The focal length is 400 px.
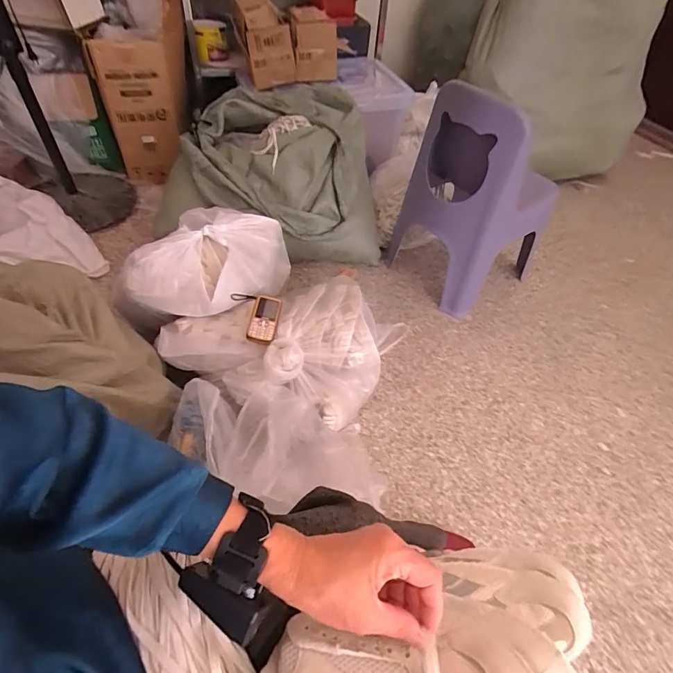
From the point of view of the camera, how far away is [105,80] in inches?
51.47

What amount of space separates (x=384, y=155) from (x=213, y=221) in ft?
2.28

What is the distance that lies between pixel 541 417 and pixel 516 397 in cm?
7.4

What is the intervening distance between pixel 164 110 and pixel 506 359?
138.3 cm

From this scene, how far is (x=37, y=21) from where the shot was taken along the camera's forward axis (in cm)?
130.9

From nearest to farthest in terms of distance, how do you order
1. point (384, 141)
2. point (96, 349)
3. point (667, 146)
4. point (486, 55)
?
point (96, 349) → point (384, 141) → point (486, 55) → point (667, 146)

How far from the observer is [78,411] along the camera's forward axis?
0.30 metres

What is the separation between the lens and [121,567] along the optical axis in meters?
0.38

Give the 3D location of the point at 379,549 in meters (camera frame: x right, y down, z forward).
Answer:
(0.032, 0.159, 0.301)

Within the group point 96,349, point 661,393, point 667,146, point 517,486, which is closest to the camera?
point 96,349

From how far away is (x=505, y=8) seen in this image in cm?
142.0

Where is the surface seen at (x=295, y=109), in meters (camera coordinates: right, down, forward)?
(-0.114, -0.629, 1.117)

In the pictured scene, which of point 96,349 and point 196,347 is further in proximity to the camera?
point 196,347

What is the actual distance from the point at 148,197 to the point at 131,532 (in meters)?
1.49

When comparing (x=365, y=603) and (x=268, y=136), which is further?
(x=268, y=136)

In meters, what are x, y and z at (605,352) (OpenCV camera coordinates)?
(0.784, 0.048, 1.176)

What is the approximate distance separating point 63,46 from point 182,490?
1646 mm

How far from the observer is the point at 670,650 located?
0.73m

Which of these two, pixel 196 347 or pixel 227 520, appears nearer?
pixel 227 520

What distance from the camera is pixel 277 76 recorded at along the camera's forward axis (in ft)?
4.19

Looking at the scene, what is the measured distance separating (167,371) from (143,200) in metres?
0.98

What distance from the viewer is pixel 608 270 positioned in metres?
1.40

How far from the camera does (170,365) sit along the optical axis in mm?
816
